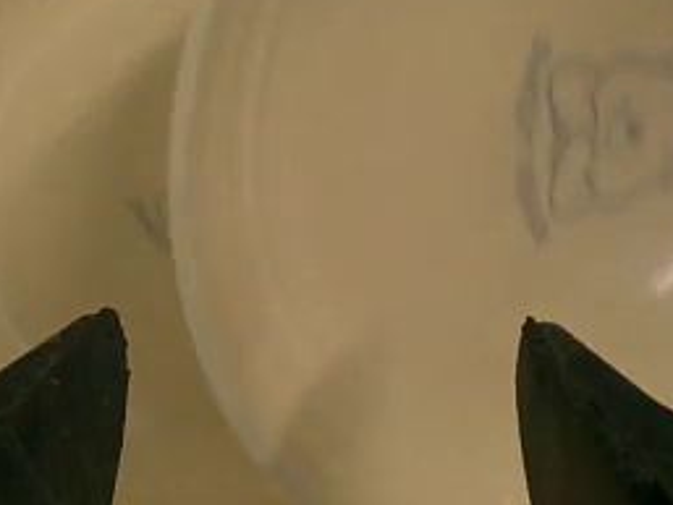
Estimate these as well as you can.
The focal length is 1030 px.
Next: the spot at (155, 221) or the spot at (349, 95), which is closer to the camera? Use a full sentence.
The nearer to the camera, of the spot at (155, 221) and the spot at (349, 95), is the spot at (349, 95).
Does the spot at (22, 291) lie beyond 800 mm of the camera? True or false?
False
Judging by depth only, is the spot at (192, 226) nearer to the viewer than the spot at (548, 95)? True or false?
True
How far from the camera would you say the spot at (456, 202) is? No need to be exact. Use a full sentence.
The spot at (456, 202) has a depth from the camera of 203 mm.
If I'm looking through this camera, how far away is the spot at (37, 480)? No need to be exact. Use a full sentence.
The camera's distance to the spot at (37, 480) comes out to 109 mm.
